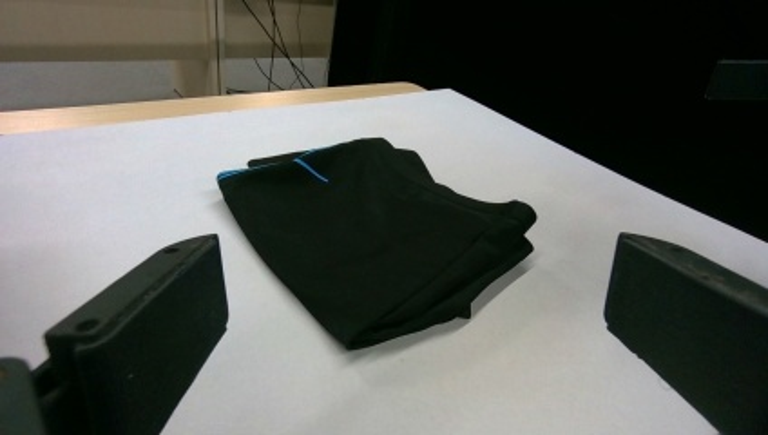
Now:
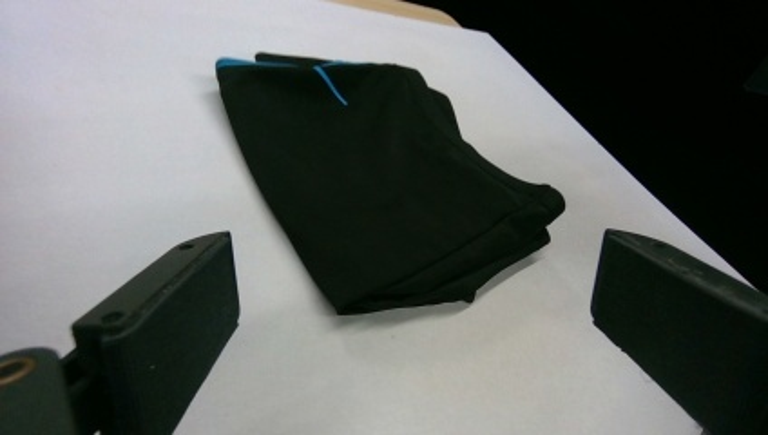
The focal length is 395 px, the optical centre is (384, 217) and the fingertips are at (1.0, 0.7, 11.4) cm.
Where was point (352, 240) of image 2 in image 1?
[349, 287]
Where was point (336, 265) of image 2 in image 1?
[338, 310]
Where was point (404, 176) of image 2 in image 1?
[386, 226]
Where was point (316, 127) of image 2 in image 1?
[305, 206]
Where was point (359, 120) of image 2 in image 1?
[340, 191]
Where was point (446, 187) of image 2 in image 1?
[424, 225]
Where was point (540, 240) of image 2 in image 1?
[523, 249]
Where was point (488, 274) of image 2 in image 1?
[477, 289]
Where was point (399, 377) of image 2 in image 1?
[413, 393]
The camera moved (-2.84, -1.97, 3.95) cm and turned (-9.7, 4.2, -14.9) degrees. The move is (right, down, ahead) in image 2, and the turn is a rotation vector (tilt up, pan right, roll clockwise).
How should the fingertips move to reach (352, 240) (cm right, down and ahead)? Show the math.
Match in image 1: (349, 287)
Lens distortion: small
Corrected for the turn = (349, 287) rotated by (9.7, -4.2, 14.9) degrees = (312, 205)
Disparity in x = 312 - 352 = -40 px
Pixels from centre = 312 - 384 = -72 px
Depth = (focal length * move right - pixels from centre * move ahead) / disparity = (395 * (-2.84) - (-72) * 3.95) / (-40) = (-1121.8 - (-284.4)) / (-40) = -837.4 / (-40) = 20.9 cm
Right of the camera = (x - centre x) * depth / focal length = (352 - 384) * 20.9 / 395 = -1.7 cm
Down from the camera = (y - centre y) * depth / focal length = (240 - 217) * 20.9 / 395 = 1.2 cm
From the fingertips = (right, down, depth) - fingertips = (-1.7, 1.2, 20.9) - (1.0, 0.7, 11.4) = (-2.7, 0.5, 9.5) cm
Between the fingers? no
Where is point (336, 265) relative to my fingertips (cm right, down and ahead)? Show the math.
Match in image 1: (338, 310)
Lens distortion: small
Corrected for the turn = (338, 310) rotated by (9.7, -4.2, 14.9) degrees = (296, 225)
Disparity in x = 296 - 336 = -40 px
Pixels from centre = 296 - 384 = -88 px
Depth = (focal length * move right - pixels from centre * move ahead) / disparity = (395 * (-2.84) - (-88) * 3.95) / (-40) = (-1121.8 - (-347.6)) / (-40) = -774.2 / (-40) = 19.4 cm
Right of the camera = (x - centre x) * depth / focal length = (336 - 384) * 19.4 / 395 = -2.4 cm
Down from the camera = (y - centre y) * depth / focal length = (265 - 217) * 19.4 / 395 = 2.4 cm
From the fingertips = (right, down, depth) - fingertips = (-2.4, 2.4, 19.4) - (1.0, 0.7, 11.4) = (-3.4, 1.7, 8.0) cm
Between the fingers? no
